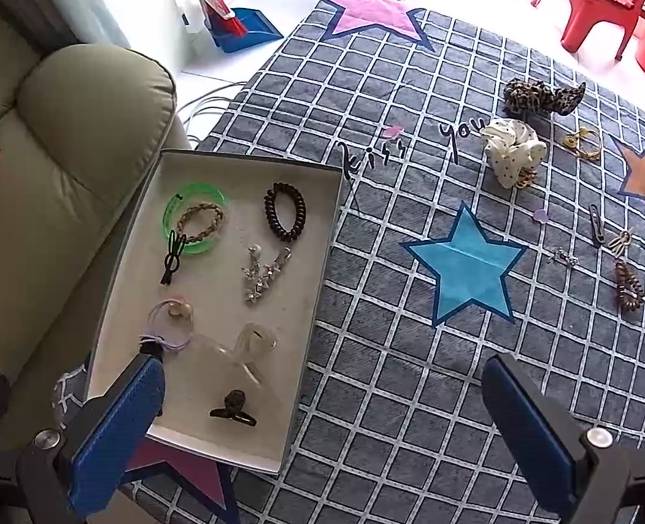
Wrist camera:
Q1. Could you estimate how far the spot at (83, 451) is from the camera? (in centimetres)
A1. Roughly 6.7 centimetres.

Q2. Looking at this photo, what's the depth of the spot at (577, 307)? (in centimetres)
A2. It's about 34.1 centimetres away.

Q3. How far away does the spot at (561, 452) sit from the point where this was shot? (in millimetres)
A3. Close to 66 millimetres.

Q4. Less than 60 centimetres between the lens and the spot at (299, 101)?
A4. Yes

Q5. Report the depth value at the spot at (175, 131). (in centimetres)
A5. Looks like 61.6 centimetres.

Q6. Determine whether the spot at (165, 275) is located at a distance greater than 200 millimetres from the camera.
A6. Yes

